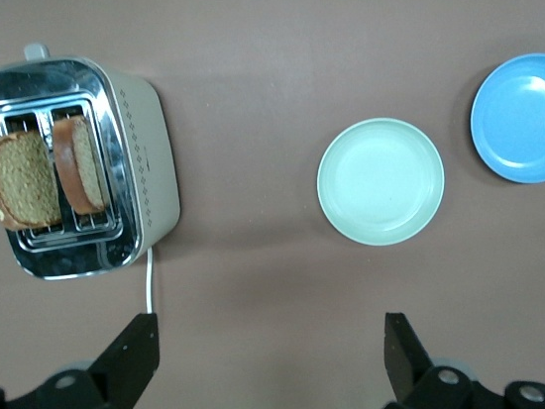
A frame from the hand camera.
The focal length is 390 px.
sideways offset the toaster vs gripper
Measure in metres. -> left 0.275
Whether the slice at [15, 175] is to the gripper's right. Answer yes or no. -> No.
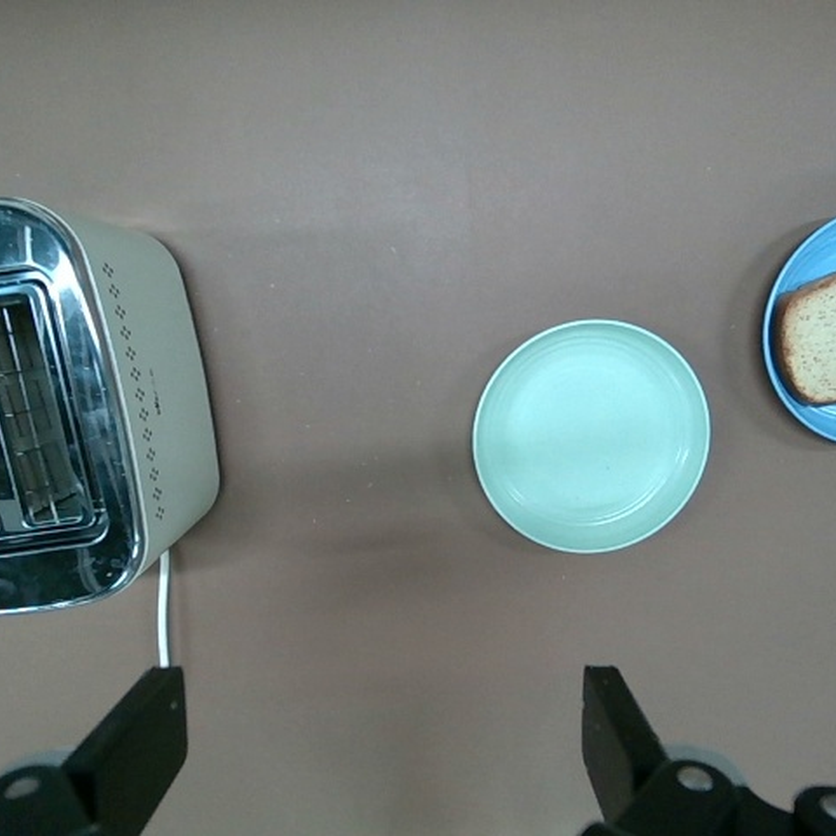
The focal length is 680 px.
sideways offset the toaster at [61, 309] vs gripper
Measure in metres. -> left 0.202
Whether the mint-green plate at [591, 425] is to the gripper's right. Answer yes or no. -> Yes.
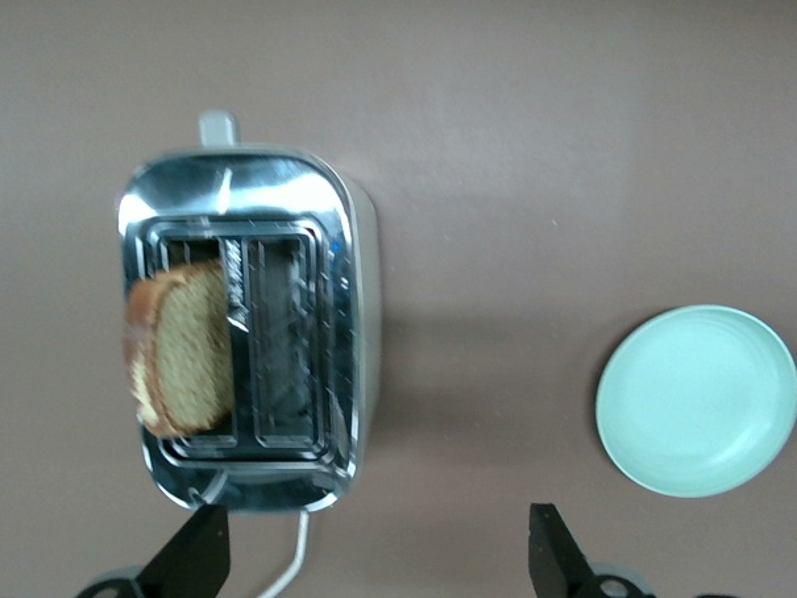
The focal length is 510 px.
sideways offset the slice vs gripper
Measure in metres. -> left 0.132
